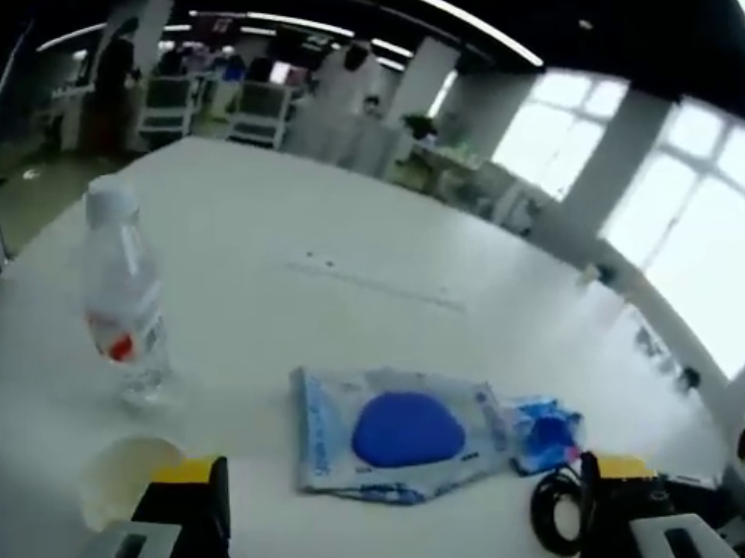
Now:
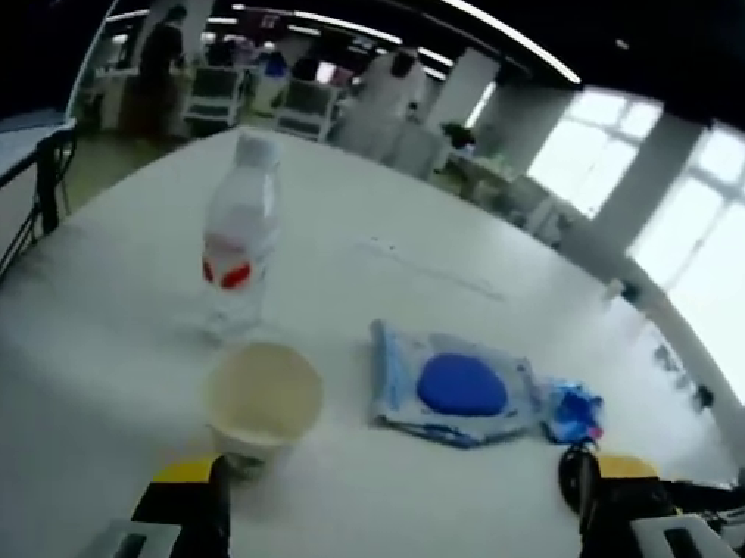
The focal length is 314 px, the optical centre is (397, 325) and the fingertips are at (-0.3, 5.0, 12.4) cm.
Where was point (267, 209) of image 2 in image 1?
[133, 267]
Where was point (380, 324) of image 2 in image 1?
[301, 372]
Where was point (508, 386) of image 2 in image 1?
[465, 423]
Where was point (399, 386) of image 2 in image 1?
[329, 441]
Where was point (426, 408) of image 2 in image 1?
[363, 465]
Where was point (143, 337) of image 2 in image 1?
[68, 409]
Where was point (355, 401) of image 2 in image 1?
[281, 462]
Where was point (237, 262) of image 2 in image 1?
[117, 335]
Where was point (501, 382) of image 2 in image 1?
[456, 419]
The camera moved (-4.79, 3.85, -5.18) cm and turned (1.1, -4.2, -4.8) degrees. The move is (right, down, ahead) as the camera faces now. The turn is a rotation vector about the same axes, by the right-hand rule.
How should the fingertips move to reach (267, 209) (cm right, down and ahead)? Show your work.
Same point in image 1: (133, 267)
Lens distortion: too large to triangulate
Depth ~ 18.9 cm
Right of the camera ~ -8.8 cm
Down from the camera ~ -7.9 cm
Offset = (right, down, depth) - fingertips = (-8.8, -7.9, 18.9) - (-0.3, 5.0, 12.4) = (-8.5, -12.9, 6.5) cm
Between the fingers? no
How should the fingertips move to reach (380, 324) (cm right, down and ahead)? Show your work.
Same point in image 1: (301, 372)
Lens distortion: small
Without the rotation = (301, 372) rotated by (-1.1, 4.2, 4.8) degrees = (322, 370)
Shift in x = 322 - 380 = -58 px
Pixels from centre = 322 - 397 = -75 px
Depth = (focal length * move right - pixels from centre * move ahead) / shift = (314 * (-4.79) - (-75) * (-5.18)) / (-58) = (-1504.06 - 388.5) / (-58) = -1892.56 / (-58) = 32.6 cm
Right of the camera = (x - centre x) * depth / focal length = (380 - 397) * 32.6 / 314 = -1.8 cm
Down from the camera = (y - centre y) * depth / focal length = (324 - 325) * 32.6 / 314 = -0.1 cm
Offset = (right, down, depth) - fingertips = (-1.8, -0.1, 32.6) - (-0.3, 5.0, 12.4) = (-1.5, -5.1, 20.2) cm
Between the fingers? no
